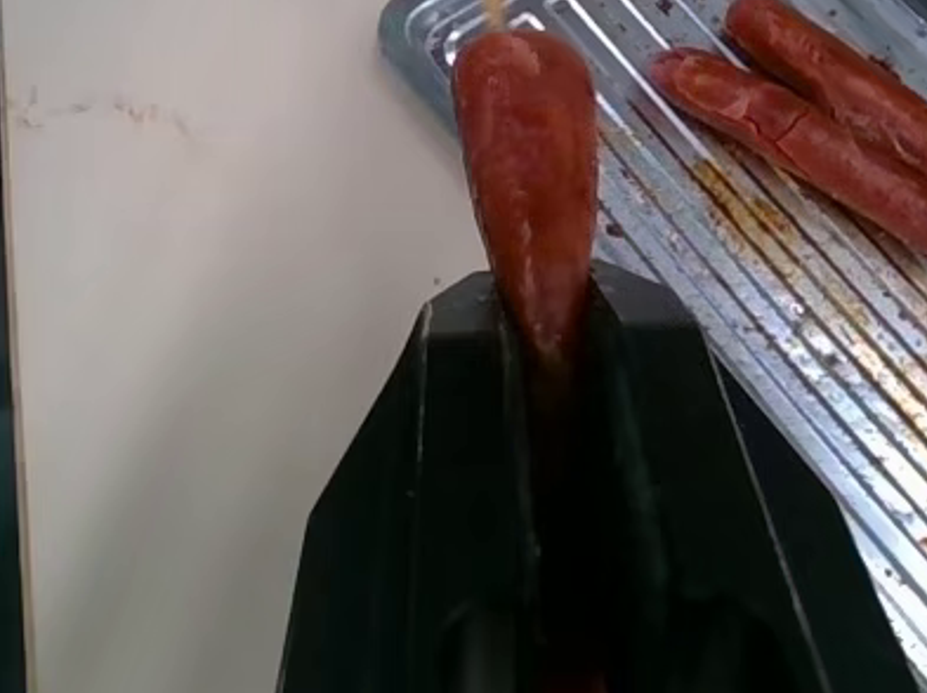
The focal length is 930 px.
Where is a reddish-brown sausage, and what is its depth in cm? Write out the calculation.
Pixel: (522, 88)
Opposite edges: (474, 207), (596, 191)
Apparent size = sqrt((596 - 474)**2 + (207 - 191)**2) = 123 px
Actual size ~ 1.2 cm
Distance = focal length * actual size / apparent size = 930 * 1.2 / 123 = 9.1 cm
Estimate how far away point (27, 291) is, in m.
0.231
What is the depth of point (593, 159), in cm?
9.5
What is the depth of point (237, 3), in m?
0.268
